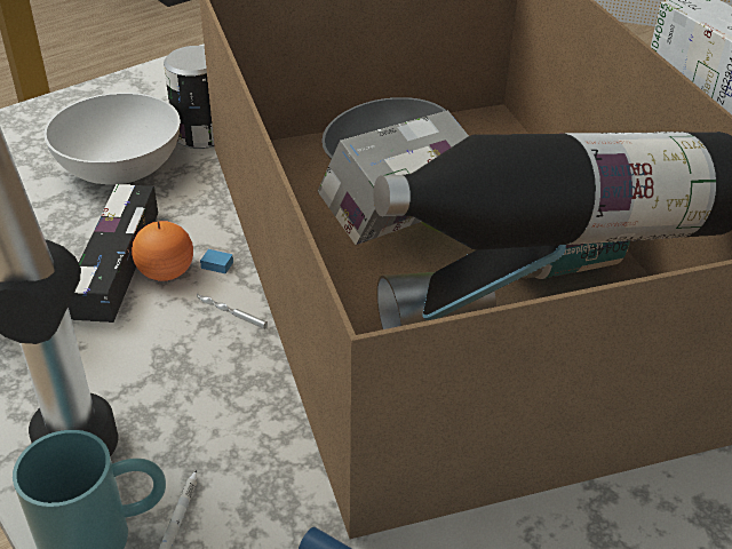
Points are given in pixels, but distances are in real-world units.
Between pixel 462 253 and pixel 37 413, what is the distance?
1.551 feet

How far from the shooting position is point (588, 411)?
0.73 m

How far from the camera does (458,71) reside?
121.2cm

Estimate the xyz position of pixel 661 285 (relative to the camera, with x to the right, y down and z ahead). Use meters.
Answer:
(0.206, 0.008, 0.659)

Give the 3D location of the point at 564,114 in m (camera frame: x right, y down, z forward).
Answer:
(0.234, -0.188, 1.109)

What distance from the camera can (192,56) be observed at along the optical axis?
1.14 m

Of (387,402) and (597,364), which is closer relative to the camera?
(387,402)

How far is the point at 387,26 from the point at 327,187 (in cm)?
37.4

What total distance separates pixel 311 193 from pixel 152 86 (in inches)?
13.92

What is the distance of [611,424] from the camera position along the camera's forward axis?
74.9 centimetres

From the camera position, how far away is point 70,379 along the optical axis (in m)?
0.73

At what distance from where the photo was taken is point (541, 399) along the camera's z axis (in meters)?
0.70

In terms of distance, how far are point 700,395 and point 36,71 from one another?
1.95 meters

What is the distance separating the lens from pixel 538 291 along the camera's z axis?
973 mm

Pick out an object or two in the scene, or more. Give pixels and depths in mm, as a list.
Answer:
- block [216,261]: 988 mm
- box [112,254]: 950 mm
- can [190,95]: 1124 mm
- bowl [113,136]: 1174 mm

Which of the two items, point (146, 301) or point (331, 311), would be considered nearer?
point (331, 311)

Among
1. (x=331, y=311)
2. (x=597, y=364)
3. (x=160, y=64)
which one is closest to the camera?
(x=331, y=311)

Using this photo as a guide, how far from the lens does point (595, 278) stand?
990 millimetres
